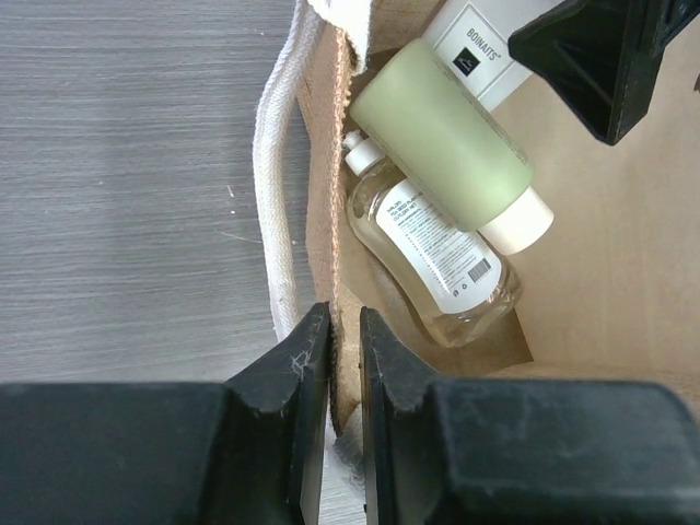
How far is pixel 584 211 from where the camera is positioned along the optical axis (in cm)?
30.3

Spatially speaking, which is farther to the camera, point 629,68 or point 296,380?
point 629,68

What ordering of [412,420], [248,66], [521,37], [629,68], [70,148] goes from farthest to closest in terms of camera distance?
[248,66], [70,148], [521,37], [629,68], [412,420]

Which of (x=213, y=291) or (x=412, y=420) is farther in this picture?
(x=213, y=291)

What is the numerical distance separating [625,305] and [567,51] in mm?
177

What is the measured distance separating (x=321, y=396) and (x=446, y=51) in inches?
10.66

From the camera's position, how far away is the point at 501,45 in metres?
0.27

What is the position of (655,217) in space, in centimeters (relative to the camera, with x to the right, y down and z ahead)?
(18.7, -2.9, 26.0)

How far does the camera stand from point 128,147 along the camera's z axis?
344 mm

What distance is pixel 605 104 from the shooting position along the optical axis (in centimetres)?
18.0

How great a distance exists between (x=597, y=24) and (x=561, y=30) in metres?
0.02

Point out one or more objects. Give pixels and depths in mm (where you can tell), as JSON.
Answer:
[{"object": "whitish strap handle", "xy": [273, 208]}, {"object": "amber clear bottle", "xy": [435, 257]}, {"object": "olive-green bottle", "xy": [440, 137], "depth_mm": 269}]

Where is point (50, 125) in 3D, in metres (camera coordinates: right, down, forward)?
(-0.236, -0.110, 0.335)

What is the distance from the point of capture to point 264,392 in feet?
0.25

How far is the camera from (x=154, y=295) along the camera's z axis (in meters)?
0.34

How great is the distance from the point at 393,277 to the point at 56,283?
0.27 metres

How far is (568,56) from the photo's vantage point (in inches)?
7.22

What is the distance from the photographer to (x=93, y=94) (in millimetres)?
343
